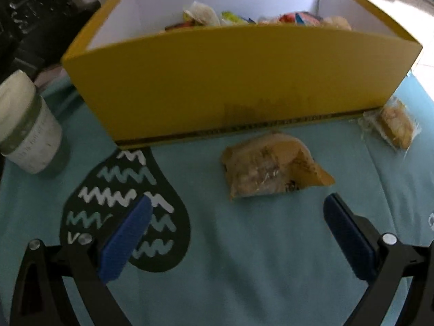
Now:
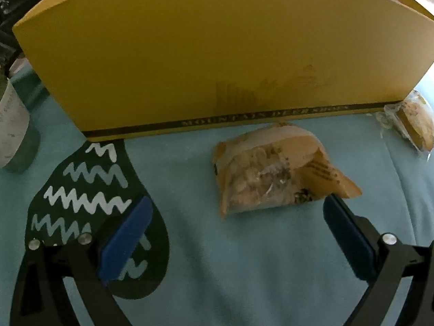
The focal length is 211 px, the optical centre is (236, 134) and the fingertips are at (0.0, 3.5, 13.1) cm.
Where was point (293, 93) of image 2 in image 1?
[285, 107]
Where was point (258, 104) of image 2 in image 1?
[257, 116]
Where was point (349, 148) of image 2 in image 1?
[331, 149]
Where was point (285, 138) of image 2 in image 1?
[276, 143]
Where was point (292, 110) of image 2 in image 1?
[284, 120]
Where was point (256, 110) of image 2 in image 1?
[255, 122]
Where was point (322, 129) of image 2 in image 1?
[309, 135]
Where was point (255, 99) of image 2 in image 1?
[254, 113]
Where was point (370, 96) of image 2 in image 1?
[351, 105]
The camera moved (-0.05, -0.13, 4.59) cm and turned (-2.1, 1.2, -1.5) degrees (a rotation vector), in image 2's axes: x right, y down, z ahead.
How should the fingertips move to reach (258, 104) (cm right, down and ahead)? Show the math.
In image 1: (257, 116)
Lens distortion: small
Corrected for the turn = (257, 116) rotated by (2.1, -1.2, 1.5) degrees = (253, 109)
Disparity in x = 253 − 258 = -5 px, too small to triangulate
Depth ≈ 14.7 cm
Right of the camera = (x − centre x) × depth ÷ focal length = (258 − 236) × 14.7 ÷ 211 = 1.5 cm
Down from the camera = (y − centre y) × depth ÷ focal length = (104 − 134) × 14.7 ÷ 211 = -2.1 cm
From the fingertips = (right, down, depth) − fingertips = (1.5, -2.1, 14.7) − (0.0, 3.5, 13.1) = (1.5, -5.6, 1.6) cm
Between the fingers? no
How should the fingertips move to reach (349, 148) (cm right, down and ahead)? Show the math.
In image 1: (331, 149)
Lens distortion: too large to triangulate
Depth ≈ 16.2 cm
Right of the camera ≈ 9.6 cm
Down from the camera ≈ 1.2 cm
From the fingertips = (right, down, depth) − fingertips = (9.6, 1.2, 16.2) − (0.0, 3.5, 13.1) = (9.6, -2.3, 3.1) cm
Between the fingers? no
